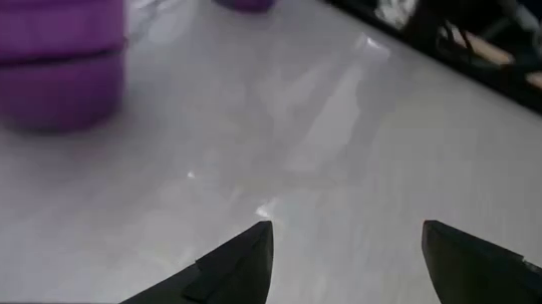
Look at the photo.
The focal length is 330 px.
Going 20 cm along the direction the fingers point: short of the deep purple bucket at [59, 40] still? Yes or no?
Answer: no
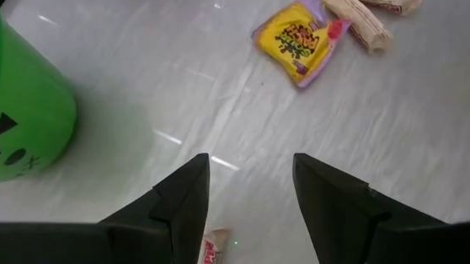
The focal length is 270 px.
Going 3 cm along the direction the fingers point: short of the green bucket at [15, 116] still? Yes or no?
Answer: yes
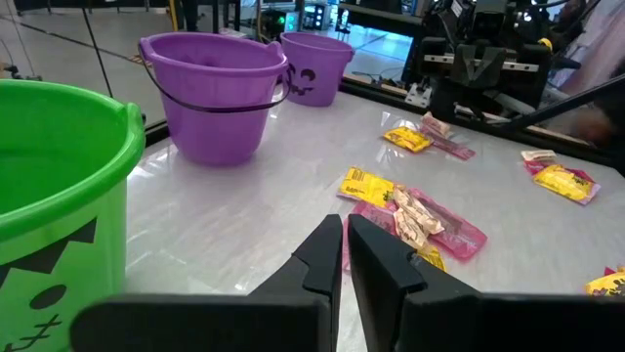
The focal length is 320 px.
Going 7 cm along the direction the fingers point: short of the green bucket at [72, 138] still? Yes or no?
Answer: yes
